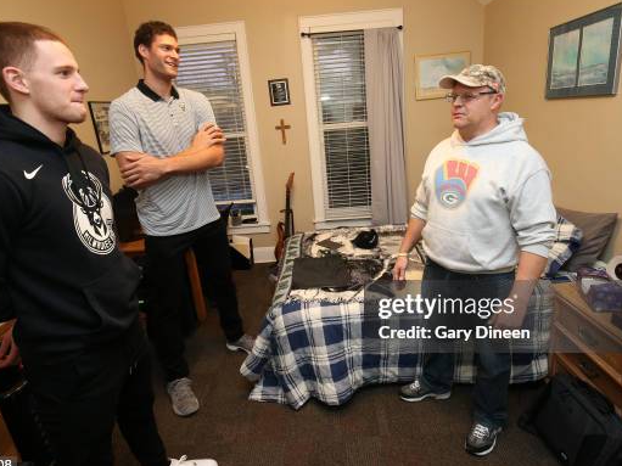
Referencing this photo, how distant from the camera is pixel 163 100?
1.83 metres

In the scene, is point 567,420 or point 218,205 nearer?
point 567,420

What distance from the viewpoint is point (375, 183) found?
3.81 meters

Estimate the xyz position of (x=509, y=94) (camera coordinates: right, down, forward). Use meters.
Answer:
(1.55, -1.08, 3.10)

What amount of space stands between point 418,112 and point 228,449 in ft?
10.5

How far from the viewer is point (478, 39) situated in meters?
3.51

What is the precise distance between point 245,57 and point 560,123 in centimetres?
260

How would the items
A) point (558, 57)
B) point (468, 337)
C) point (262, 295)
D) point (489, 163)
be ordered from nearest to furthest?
point (489, 163)
point (468, 337)
point (558, 57)
point (262, 295)

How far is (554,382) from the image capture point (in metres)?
1.66

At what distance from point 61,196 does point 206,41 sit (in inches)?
123

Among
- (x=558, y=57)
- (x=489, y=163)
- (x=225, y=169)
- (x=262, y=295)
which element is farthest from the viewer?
(x=225, y=169)

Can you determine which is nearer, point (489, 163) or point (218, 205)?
point (489, 163)

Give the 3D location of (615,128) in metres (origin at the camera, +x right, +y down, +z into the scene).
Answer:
(1.53, -0.53, 2.02)

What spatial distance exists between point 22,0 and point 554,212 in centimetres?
307

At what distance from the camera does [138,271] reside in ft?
3.95

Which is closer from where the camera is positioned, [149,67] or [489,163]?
[489,163]

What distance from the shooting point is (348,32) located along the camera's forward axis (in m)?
3.55

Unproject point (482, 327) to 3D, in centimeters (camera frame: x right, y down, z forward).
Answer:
(68, 37, 156)

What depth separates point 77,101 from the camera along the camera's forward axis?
0.98 meters

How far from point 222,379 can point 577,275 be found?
1922 mm

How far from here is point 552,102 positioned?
255 centimetres

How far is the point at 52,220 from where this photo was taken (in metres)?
0.92

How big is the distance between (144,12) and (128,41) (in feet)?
0.98
